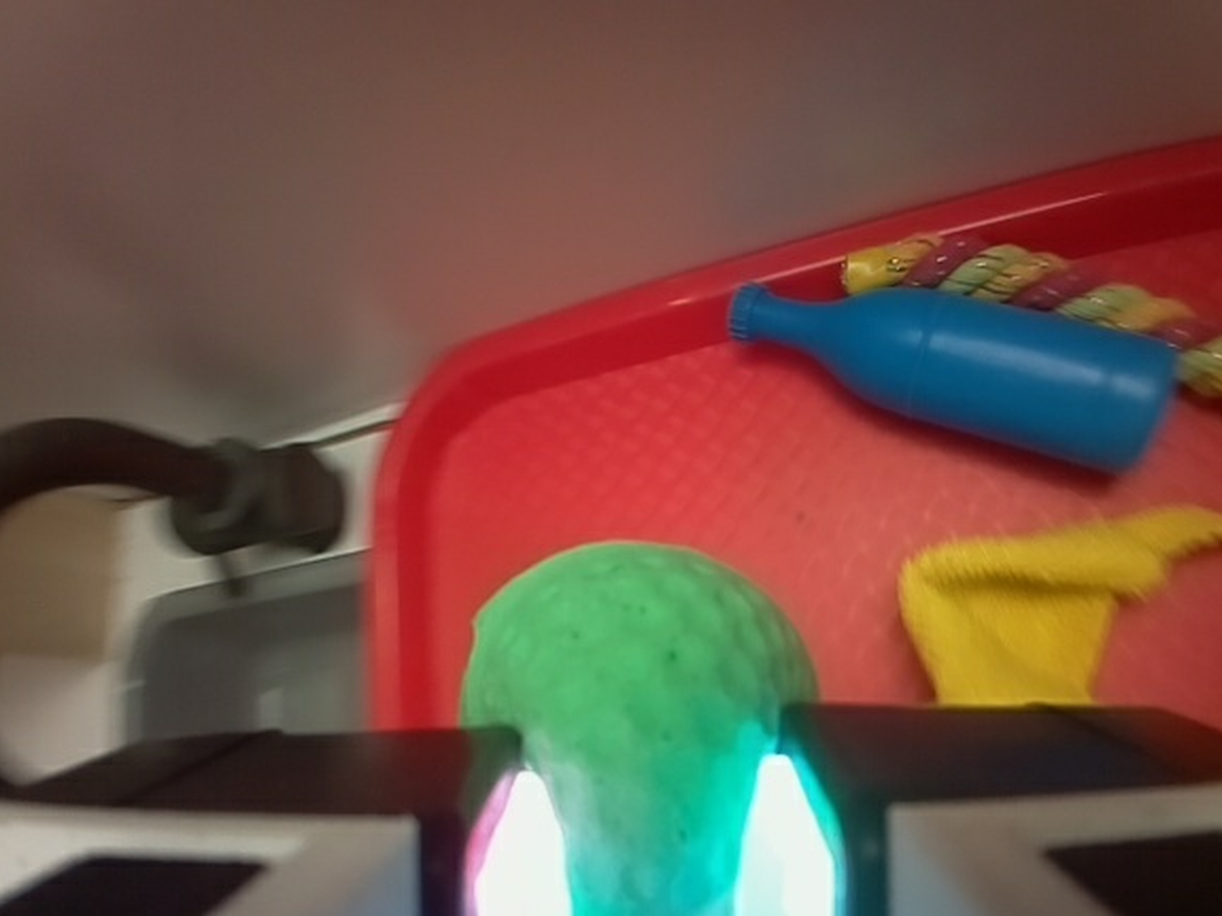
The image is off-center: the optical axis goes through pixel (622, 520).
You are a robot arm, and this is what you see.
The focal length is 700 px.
Q: Determine the 3D coordinates of the blue bottle toy in the camera frame, defined as x forward, y left, z up, and express them in cm.
A: (15.4, -9.9, 3.0)
